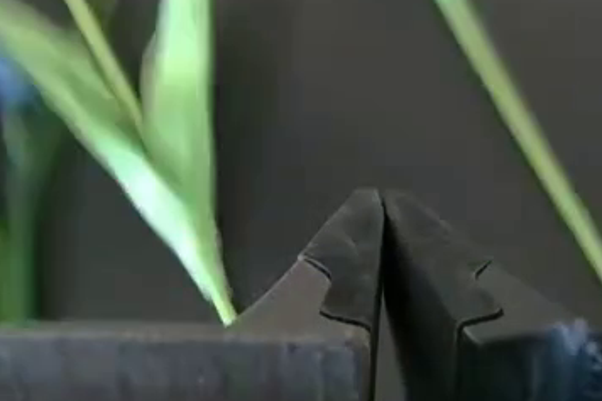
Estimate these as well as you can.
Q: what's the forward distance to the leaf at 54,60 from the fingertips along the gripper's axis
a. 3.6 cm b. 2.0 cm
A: a
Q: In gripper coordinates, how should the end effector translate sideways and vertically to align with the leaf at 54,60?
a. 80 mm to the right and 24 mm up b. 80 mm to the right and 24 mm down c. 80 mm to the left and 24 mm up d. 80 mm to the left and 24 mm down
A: c
